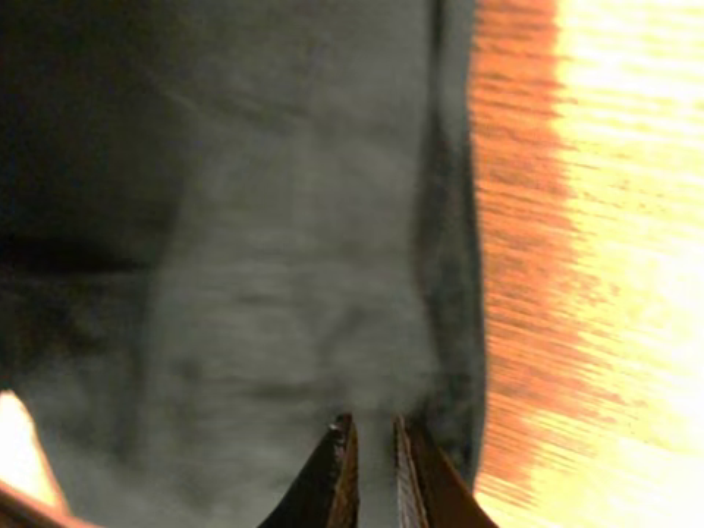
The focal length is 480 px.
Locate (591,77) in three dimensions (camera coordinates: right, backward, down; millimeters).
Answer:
(51, -96, -40)

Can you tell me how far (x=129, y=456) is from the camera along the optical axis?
0.226 m

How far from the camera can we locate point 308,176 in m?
0.136

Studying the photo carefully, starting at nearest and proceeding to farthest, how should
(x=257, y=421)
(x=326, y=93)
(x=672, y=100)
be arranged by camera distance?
(x=672, y=100) < (x=326, y=93) < (x=257, y=421)

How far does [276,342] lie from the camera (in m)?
0.166

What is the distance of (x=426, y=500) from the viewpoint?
60 millimetres

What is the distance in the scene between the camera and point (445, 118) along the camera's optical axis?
0.372 feet

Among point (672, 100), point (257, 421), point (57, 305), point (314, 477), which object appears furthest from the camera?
point (57, 305)

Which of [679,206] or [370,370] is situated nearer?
[679,206]

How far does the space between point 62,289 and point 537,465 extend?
0.632 ft

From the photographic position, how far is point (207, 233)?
0.160 meters

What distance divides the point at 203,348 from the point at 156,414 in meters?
0.049

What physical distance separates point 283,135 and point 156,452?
160mm

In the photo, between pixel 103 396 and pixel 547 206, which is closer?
pixel 547 206

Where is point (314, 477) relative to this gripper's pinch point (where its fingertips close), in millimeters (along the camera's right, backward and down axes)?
(-12, 28, -5)

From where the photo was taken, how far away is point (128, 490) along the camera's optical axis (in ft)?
0.781

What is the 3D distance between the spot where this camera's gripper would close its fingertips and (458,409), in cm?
6.1

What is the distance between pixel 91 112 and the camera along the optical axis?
161 mm

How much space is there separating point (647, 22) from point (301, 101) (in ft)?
0.265

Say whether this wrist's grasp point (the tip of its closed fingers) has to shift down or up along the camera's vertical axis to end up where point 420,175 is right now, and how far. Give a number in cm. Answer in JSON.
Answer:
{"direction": "up", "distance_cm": 5.7}

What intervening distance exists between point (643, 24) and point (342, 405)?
136 millimetres

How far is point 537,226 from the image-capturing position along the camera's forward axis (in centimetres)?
11.5

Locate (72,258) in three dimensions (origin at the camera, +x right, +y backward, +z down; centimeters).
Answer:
(-10.8, -19.2, -0.2)

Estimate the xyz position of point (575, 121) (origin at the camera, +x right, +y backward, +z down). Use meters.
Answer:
(0.049, -0.101, -0.032)

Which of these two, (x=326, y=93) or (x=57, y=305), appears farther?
(x=57, y=305)

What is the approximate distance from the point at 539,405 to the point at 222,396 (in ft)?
0.380

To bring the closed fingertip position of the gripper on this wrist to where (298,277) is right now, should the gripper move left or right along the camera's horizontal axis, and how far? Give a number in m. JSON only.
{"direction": "left", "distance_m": 0.023}
